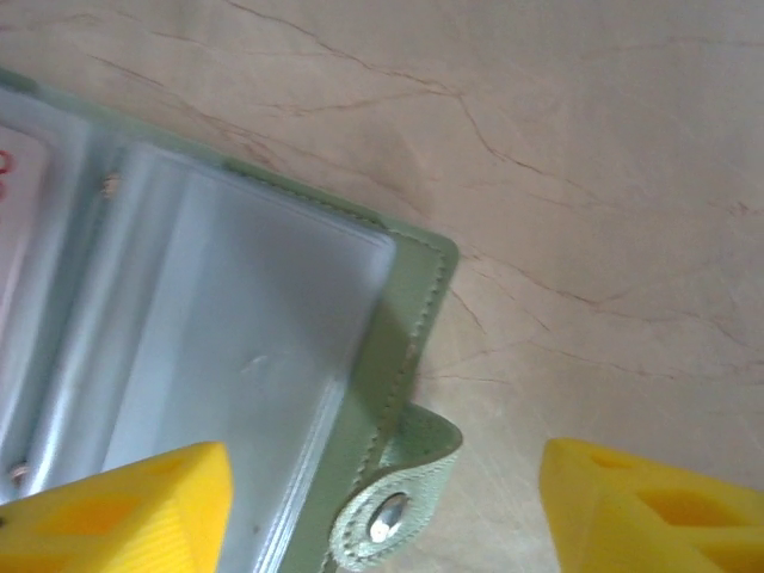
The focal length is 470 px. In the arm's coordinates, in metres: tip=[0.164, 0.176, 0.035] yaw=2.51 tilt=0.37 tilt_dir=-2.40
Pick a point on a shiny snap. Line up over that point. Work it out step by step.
Shiny snap: pixel (386, 522)
Spot straight below the gripper: (383, 464)
Gap right in the image ≈ 0.000 m
Gap up in the image ≈ -0.011 m
Image right, in the arm's axes = (cos(yaw), sin(yaw)) = (cos(2.51), sin(2.51)) = (-0.807, 0.590)
Image up, in the arm's axes = (-sin(yaw), cos(yaw)) = (-0.590, -0.807)
Move = gap right × image right + gap up × image up = 0.000 × (-0.807, 0.590) + (-0.011) × (-0.590, -0.807) = (0.006, 0.009) m
Target = tip + move = (0.164, 0.176) + (0.006, 0.009) = (0.170, 0.185) m
Length of the move = √(0.006² + 0.009²) = 0.011 m
Lined up before moving (within 0.02 m)? 0.011 < 0.02, so yes
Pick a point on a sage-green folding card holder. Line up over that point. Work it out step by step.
Sage-green folding card holder: pixel (197, 297)
Spot straight below the gripper: (383, 464)
Gap right in the image ≈ -0.042 m
Gap up in the image ≈ 0.031 m
Image right, in the arm's axes = (cos(yaw), sin(yaw)) = (cos(2.51), sin(2.51)) = (-0.807, 0.590)
Image up, in the arm's axes = (-sin(yaw), cos(yaw)) = (-0.590, -0.807)
Move = gap right × image right + gap up × image up = -0.042 × (-0.807, 0.590) + 0.031 × (-0.590, -0.807) = (0.016, -0.050) m
Target = tip + move = (0.164, 0.176) + (0.016, -0.050) = (0.180, 0.126) m
Length of the move = √(0.016² + (-0.050)²) = 0.052 m
Lined up before moving (within 0.02 m)? 0.052 ≥ 0.02, so no
